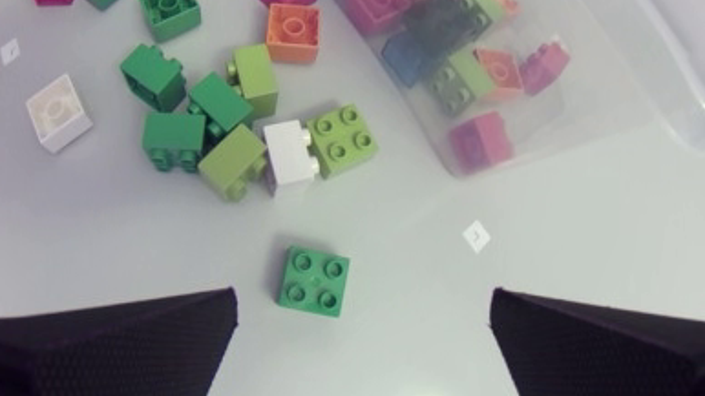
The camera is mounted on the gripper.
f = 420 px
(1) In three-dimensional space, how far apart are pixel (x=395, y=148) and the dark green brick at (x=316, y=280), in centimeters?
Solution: about 9.8 centimeters
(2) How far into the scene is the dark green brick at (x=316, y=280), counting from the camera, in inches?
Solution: about 8.1 inches
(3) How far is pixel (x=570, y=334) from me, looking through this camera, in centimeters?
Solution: about 6.3 centimeters
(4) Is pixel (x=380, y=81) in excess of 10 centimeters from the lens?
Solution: yes
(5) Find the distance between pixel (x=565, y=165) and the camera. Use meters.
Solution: about 0.288 meters
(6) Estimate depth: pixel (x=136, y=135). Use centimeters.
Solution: about 21.7 centimeters
